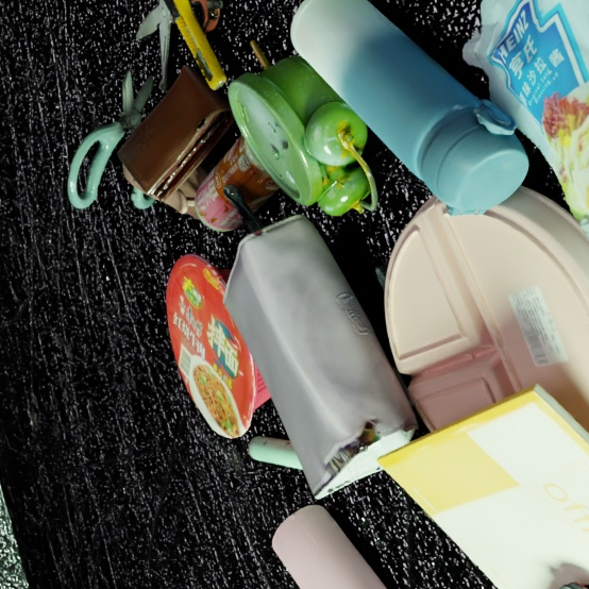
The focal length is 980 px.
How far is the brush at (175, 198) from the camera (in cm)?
103.6
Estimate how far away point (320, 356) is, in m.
0.76
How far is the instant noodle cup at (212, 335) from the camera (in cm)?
101.0
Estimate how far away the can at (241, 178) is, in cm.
91.1
